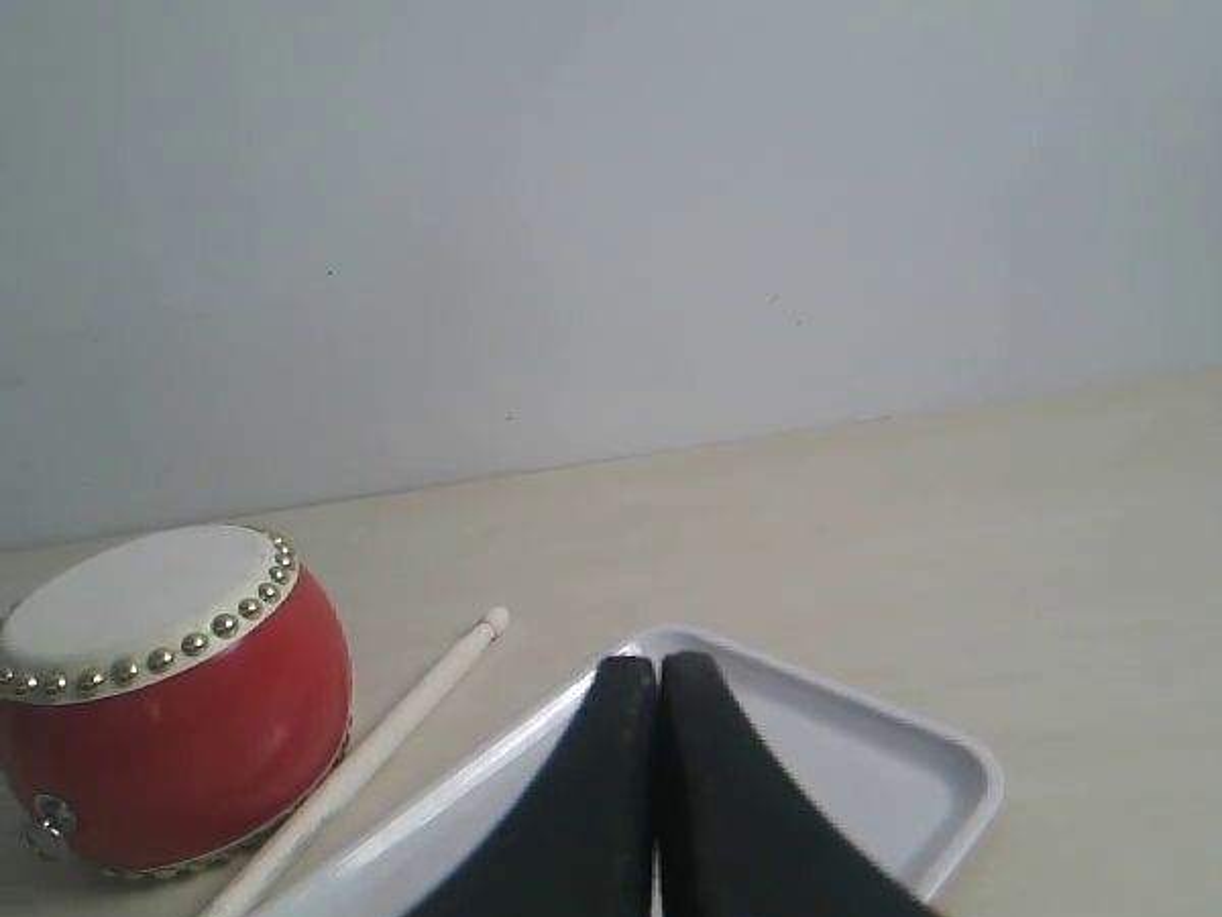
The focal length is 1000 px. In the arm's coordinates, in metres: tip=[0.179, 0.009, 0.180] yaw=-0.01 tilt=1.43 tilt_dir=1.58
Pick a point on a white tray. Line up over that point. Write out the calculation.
White tray: pixel (897, 765)
Going straight down, the gripper lands: below the picture
Gap right in the picture ≈ 0.065 m
Gap up in the picture ≈ 0.204 m
Picture right, in the arm's axes = (cos(yaw), sin(yaw)) = (cos(-0.01), sin(-0.01)) = (1.000, -0.010)
Picture up, in the arm's axes = (-sin(yaw), cos(yaw)) = (0.010, 1.000)
Move = gap right · picture right + gap up · picture up = 0.065 · (1.000, -0.010) + 0.204 · (0.010, 1.000) = (0.067, 0.203) m
Goal = tip + move = (0.179, 0.009) + (0.067, 0.203) = (0.246, 0.212) m
Distance to move = √(0.067² + 0.203²) = 0.214 m
Lined up to begin with (within 0.02 m)? 0.214 ≥ 0.02, so no
